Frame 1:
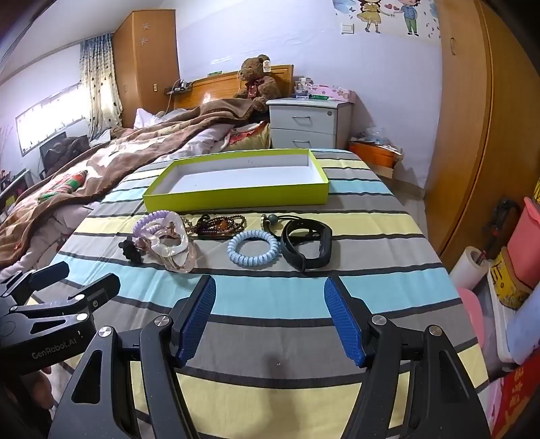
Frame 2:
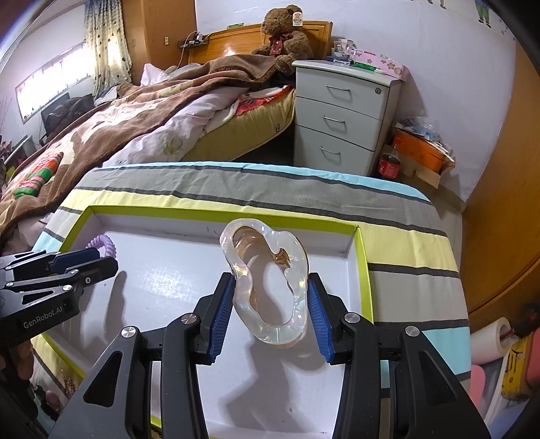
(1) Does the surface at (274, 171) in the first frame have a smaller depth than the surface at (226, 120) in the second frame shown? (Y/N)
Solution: Y
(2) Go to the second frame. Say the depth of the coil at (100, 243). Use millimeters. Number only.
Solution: 169
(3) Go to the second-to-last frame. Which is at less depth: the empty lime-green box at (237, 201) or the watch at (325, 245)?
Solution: watch
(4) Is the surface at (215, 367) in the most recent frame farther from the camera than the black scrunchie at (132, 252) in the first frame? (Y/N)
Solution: N
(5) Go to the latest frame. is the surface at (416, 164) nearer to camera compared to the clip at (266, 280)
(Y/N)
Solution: N
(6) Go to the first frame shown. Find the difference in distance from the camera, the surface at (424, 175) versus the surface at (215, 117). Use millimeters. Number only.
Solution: 191
